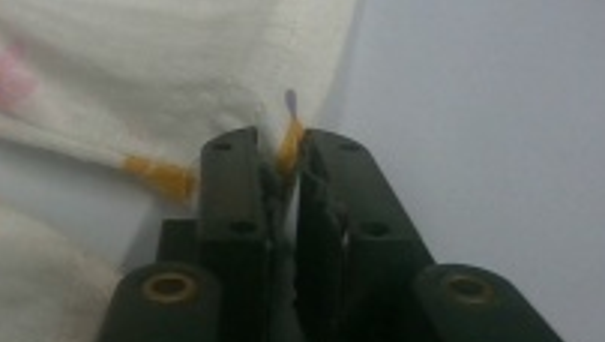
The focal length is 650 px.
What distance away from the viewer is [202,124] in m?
0.10

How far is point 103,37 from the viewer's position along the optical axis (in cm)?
10.2

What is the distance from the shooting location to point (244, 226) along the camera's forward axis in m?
0.08

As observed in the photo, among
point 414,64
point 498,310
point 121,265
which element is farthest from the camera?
point 414,64

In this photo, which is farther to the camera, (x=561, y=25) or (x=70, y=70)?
(x=561, y=25)

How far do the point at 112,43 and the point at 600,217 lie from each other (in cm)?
9.3

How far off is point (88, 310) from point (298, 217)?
3.2cm

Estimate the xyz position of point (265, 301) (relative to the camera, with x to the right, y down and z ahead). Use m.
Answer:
(-0.005, 0.016, 0.078)

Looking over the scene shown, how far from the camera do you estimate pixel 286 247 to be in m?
0.10

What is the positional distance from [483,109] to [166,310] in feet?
0.28

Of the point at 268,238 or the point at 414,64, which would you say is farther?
the point at 414,64

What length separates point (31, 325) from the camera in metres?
0.08

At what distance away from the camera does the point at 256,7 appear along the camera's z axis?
0.13 metres

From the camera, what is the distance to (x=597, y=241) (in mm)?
125

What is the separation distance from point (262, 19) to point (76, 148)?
5.0cm

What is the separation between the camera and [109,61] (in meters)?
0.10

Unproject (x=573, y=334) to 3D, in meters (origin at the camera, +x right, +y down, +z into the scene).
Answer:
(0.046, 0.028, 0.118)

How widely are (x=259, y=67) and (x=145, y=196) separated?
0.03 meters

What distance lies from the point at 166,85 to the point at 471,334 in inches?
2.30

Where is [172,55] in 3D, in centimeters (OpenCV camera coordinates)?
(-2.1, -1.9, 10.4)

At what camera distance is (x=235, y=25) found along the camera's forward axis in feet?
0.41

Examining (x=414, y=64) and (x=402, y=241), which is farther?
(x=414, y=64)

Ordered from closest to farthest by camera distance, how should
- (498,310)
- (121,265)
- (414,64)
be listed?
(498,310)
(121,265)
(414,64)
